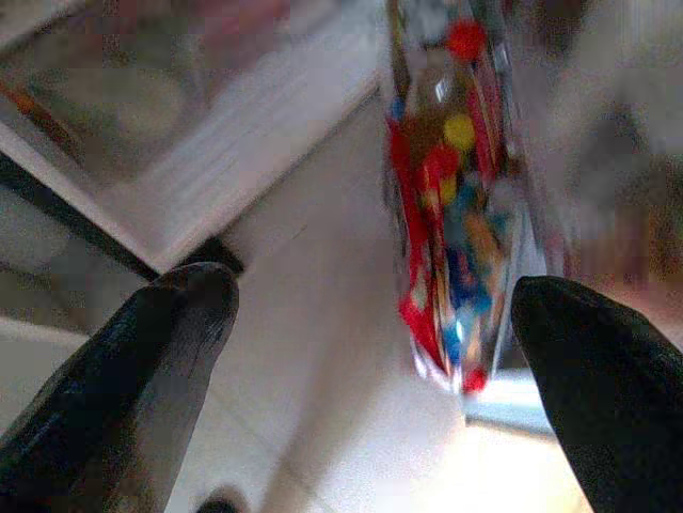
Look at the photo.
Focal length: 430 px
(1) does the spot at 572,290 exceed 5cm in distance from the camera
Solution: Yes
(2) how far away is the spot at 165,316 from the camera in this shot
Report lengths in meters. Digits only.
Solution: 0.071
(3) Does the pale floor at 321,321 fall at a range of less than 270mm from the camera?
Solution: No
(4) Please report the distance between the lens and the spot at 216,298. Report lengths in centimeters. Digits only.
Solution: 9.0
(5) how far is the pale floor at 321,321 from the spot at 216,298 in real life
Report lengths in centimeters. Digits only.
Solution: 58.1
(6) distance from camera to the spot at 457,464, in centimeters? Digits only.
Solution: 61.6
